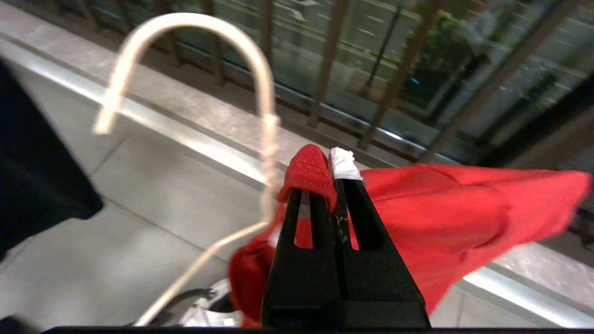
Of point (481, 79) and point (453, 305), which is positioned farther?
point (453, 305)

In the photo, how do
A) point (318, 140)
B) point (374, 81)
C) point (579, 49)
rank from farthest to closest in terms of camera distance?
1. point (318, 140)
2. point (374, 81)
3. point (579, 49)

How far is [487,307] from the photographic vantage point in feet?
2.904

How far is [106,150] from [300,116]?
728mm

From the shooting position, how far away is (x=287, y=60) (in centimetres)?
67.5

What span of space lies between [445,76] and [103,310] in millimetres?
995

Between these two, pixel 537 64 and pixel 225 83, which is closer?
pixel 537 64

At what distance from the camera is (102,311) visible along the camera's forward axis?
79.5 centimetres

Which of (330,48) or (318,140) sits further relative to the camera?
(318,140)

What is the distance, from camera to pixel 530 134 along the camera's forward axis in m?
0.539

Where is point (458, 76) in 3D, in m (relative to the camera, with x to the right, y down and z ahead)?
(0.271, -0.156, 0.509)

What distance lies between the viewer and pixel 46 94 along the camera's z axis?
1109 mm

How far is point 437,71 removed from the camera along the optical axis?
517 millimetres

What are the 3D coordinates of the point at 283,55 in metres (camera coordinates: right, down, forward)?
(-0.038, -0.247, 0.661)

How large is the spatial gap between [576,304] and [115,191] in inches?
49.56

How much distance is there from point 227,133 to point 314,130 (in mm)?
223

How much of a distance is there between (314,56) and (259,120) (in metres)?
0.237

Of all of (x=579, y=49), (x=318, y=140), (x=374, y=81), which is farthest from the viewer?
(x=318, y=140)

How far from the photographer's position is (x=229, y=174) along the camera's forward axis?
1006 mm

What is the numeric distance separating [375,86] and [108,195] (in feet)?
2.883

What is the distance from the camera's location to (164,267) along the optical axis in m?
0.862

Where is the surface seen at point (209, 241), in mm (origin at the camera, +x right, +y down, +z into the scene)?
(-277, 227, 910)

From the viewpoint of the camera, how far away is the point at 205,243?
0.908 metres
